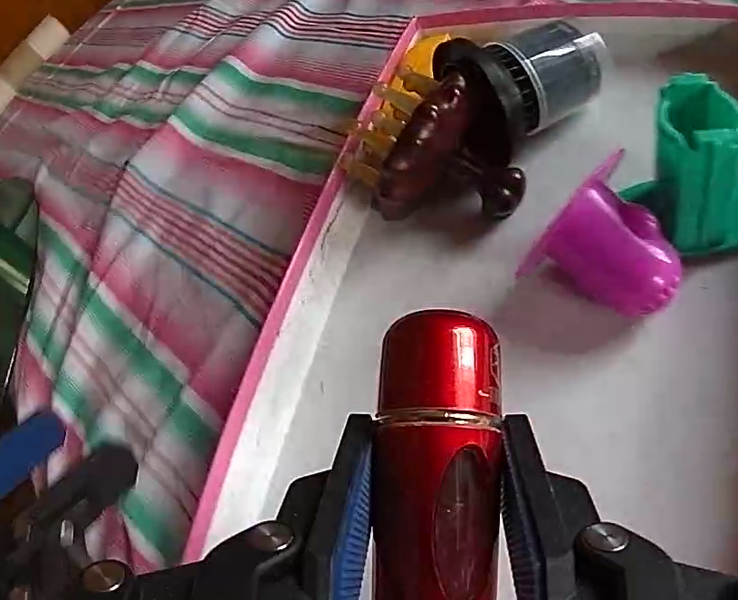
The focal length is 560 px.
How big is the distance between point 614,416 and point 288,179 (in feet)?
0.672

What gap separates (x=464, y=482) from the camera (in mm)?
100

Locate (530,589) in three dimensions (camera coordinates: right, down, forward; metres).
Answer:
(0.023, 0.044, 0.074)

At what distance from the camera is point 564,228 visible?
0.527 ft

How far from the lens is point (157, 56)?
0.458 metres

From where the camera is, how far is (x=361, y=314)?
0.727 ft

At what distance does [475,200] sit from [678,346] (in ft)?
0.339

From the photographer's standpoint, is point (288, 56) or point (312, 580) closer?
point (312, 580)

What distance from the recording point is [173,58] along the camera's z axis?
17.69 inches

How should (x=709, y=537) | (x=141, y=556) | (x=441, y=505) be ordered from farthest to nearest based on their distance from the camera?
1. (x=141, y=556)
2. (x=709, y=537)
3. (x=441, y=505)

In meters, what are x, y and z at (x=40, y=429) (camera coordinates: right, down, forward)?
(-0.130, 0.051, 0.188)

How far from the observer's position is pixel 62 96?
553mm

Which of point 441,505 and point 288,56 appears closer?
point 441,505

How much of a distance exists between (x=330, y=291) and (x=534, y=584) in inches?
6.60

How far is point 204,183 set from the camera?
0.325 metres

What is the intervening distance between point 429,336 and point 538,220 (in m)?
0.120

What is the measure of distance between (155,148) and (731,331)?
349mm

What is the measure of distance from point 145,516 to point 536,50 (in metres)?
0.251

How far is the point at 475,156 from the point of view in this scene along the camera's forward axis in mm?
209

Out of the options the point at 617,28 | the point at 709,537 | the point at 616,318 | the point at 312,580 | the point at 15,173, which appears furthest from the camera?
the point at 15,173

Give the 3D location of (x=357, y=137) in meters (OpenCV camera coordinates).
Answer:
(-0.006, -0.071, 0.237)

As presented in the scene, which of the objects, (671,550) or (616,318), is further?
(616,318)

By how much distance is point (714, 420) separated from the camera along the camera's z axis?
14.7 cm
